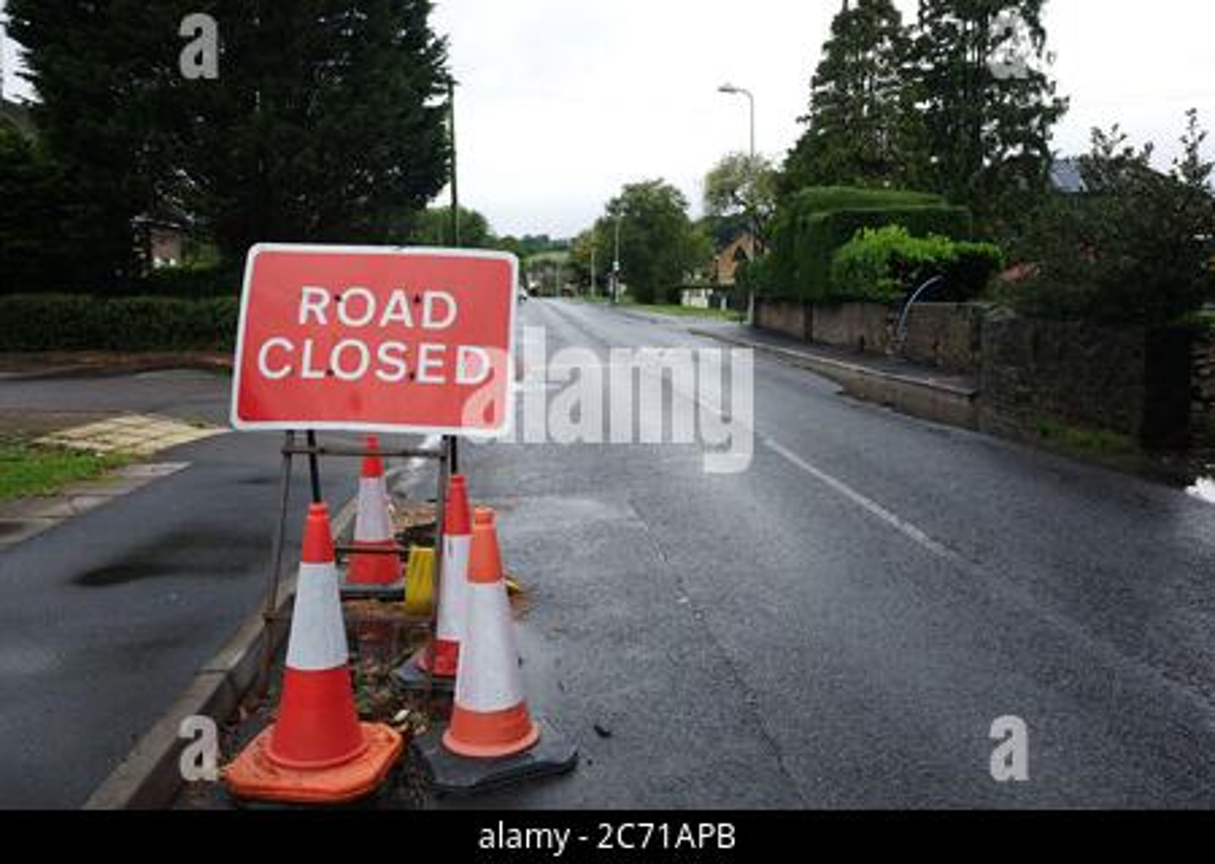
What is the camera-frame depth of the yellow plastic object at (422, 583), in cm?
584.0
